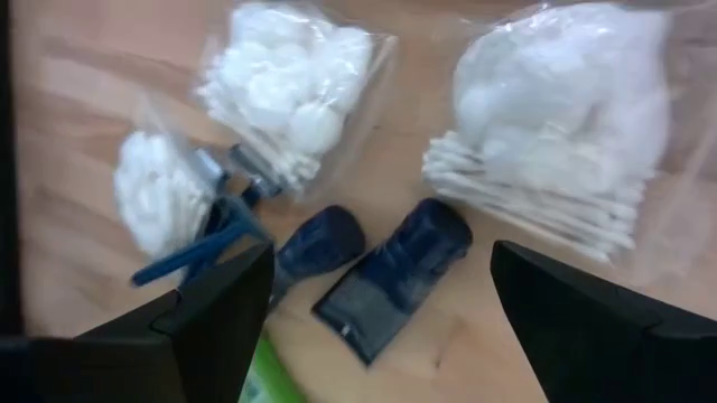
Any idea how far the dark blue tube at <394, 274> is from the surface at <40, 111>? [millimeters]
355

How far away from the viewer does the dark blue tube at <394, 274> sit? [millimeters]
167

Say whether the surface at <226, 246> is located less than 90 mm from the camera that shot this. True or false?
false

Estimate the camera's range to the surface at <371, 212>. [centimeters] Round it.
19

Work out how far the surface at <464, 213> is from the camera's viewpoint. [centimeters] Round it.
17

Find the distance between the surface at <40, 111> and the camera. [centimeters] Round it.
32

